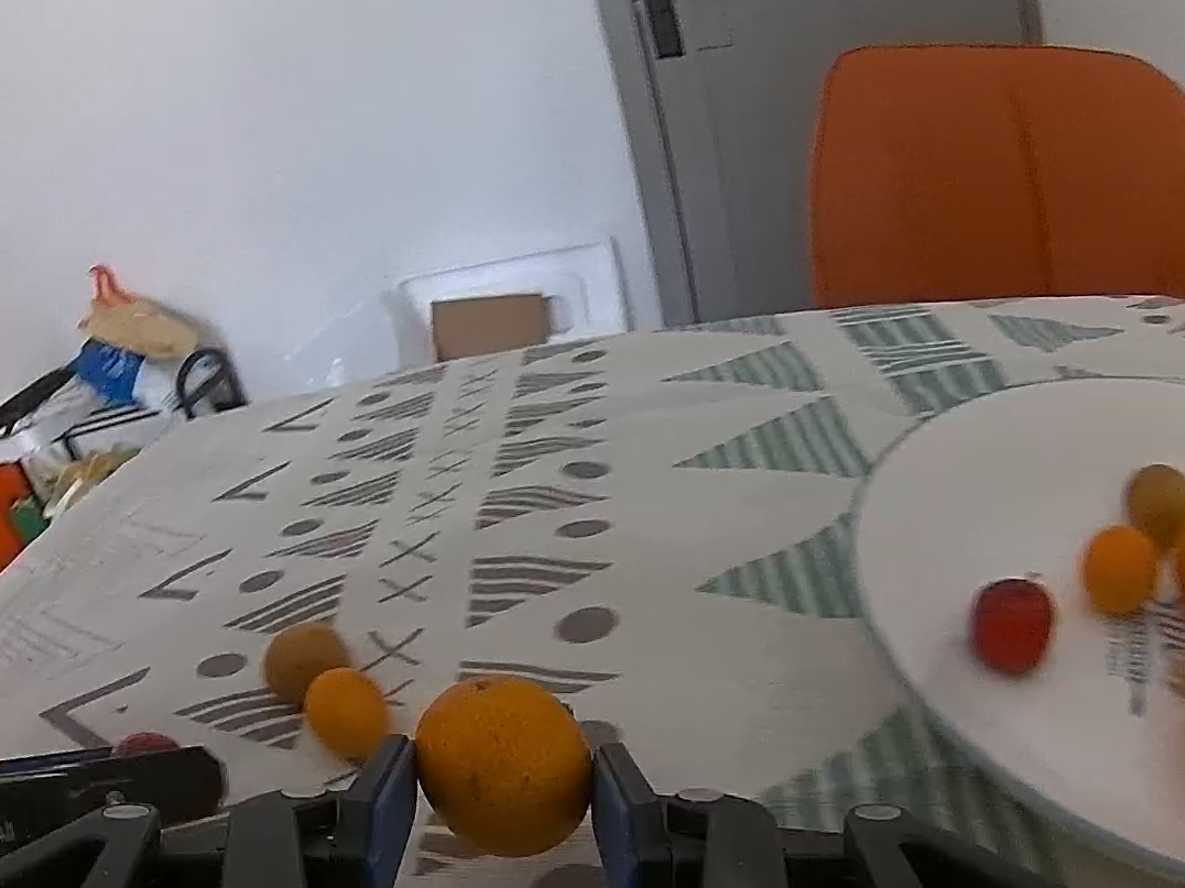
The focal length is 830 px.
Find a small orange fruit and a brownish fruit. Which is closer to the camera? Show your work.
Small orange fruit: at (500, 749), depth ≈ 12.2 cm
Brownish fruit: at (305, 650), depth ≈ 24.3 cm
Comparison: 12.2 < 24.3
Closer: small orange fruit
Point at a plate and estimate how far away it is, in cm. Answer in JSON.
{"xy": [1002, 486], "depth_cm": 21.8}
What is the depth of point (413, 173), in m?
1.536
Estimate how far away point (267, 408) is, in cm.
51.8
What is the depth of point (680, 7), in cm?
125.8
